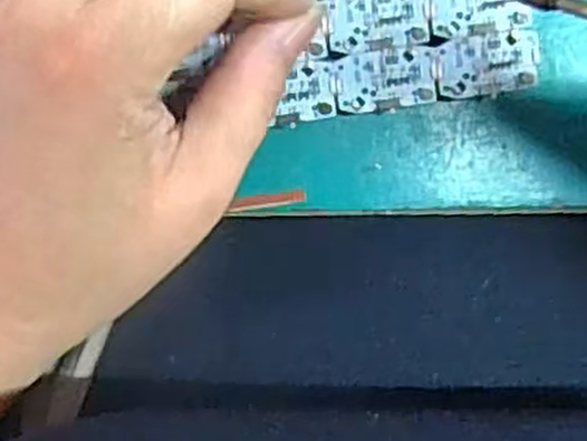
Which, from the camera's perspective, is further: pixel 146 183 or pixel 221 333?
pixel 221 333

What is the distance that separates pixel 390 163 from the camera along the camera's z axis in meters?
0.26

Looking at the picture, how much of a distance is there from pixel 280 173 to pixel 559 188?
0.09m

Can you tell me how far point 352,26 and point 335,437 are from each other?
0.12 m

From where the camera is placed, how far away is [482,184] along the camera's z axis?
0.26 m

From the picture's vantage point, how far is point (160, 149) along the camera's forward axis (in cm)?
20.4

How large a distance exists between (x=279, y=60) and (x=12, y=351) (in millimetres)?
96

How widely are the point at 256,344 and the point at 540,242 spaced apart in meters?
0.10

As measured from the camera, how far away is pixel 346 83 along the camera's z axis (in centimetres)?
24.4

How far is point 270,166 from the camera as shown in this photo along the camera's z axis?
0.827 ft

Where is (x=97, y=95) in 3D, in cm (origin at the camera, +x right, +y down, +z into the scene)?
(-4.1, -2.6, 17.3)

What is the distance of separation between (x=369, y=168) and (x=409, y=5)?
52mm

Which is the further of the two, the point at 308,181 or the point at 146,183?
the point at 308,181

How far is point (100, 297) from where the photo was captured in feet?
0.67

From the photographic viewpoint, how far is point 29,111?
17.6 centimetres

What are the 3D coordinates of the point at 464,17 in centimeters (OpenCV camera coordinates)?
(4.9, -5.8, 23.6)

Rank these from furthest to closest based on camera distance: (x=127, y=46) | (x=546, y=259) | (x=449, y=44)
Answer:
(x=546, y=259), (x=449, y=44), (x=127, y=46)

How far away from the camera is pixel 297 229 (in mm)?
257

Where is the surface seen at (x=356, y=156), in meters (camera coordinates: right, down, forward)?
(0.019, -0.020, 0.258)

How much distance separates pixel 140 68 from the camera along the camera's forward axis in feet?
0.58

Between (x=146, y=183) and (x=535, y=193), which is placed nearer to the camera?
(x=146, y=183)

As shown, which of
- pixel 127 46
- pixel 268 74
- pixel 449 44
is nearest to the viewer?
pixel 127 46

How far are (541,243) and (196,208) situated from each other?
13.2 centimetres
